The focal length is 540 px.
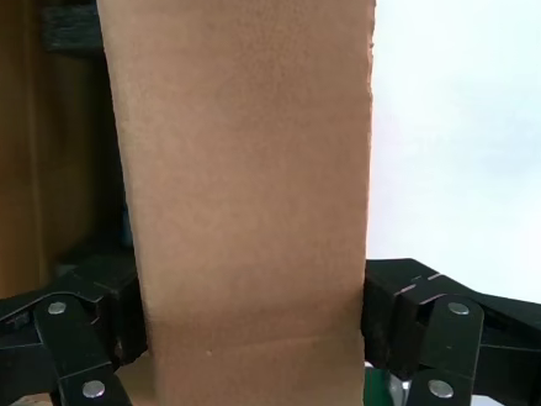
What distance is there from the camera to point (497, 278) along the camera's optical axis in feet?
1.941

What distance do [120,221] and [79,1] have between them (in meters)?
0.266

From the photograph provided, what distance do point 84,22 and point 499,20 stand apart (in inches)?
15.35

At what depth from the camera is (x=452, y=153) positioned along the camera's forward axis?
1.855 feet

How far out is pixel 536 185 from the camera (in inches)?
22.37

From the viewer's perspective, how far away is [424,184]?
0.574m

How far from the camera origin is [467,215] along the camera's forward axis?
579mm

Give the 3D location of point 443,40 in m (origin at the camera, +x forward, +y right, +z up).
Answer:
(0.539, 0.162, 0.155)

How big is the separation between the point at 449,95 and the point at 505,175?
100 millimetres

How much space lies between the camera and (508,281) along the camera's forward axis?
1.942ft

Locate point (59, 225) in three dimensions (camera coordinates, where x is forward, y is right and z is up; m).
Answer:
(0.566, -0.232, -0.024)

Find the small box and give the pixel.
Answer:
[239,137]

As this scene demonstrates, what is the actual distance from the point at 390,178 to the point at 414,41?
13.5 cm

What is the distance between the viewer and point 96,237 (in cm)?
63.1

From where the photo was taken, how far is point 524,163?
1.851 feet
